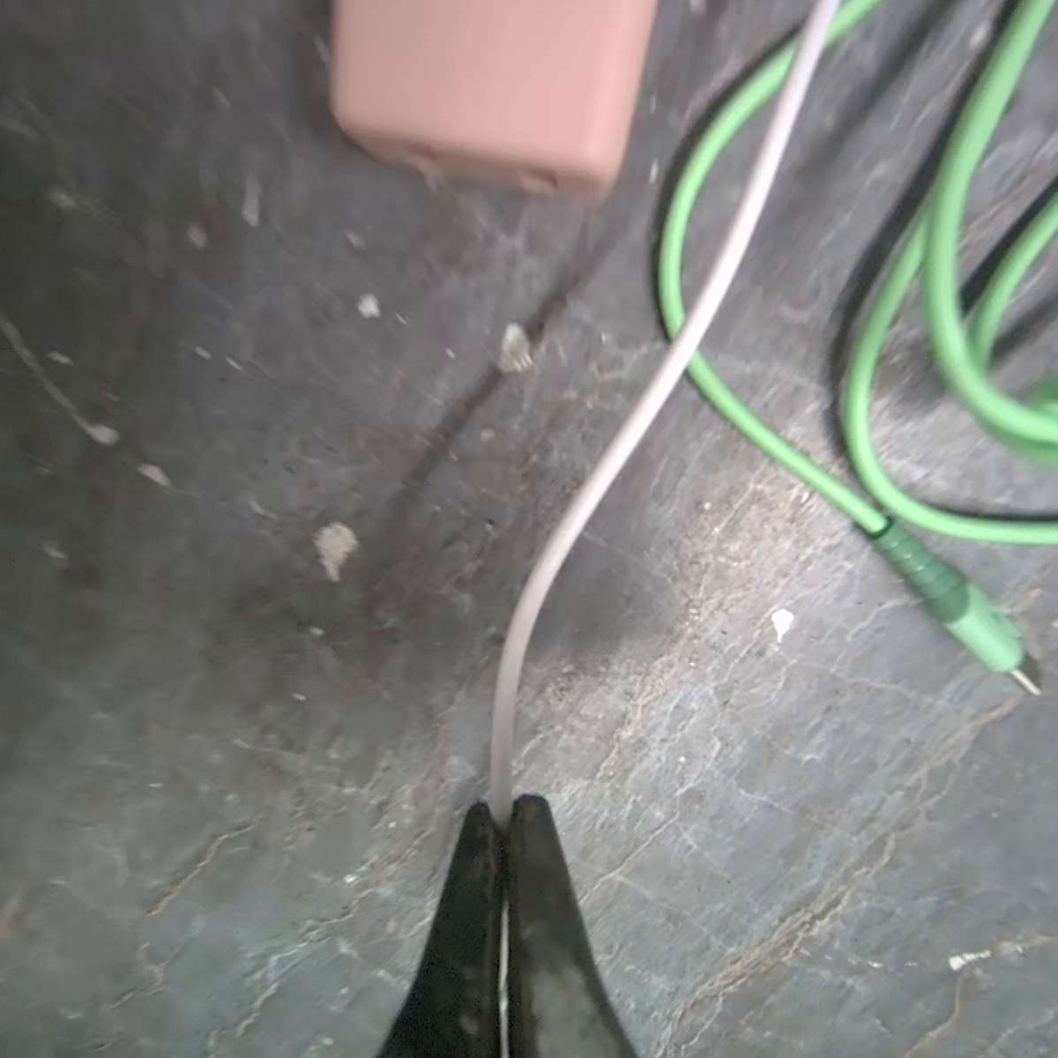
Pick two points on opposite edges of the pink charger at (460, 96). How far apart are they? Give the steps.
True span ≈ 4.1 cm
Opposite edges: (331, 96), (637, 96)
Span in pixels = 637 - 331 = 306 px
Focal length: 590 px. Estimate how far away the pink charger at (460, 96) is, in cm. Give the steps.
Depth = focal length · true span / span in pixels = 590 · 4.1 / 306 = 7.9 cm
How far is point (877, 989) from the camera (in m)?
0.137
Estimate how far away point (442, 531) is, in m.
0.117
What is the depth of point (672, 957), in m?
0.140
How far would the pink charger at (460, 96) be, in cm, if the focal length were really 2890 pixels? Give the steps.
Depth = focal length · true span / span in pixels = 2890 · 4.1 / 306 = 38.7 cm
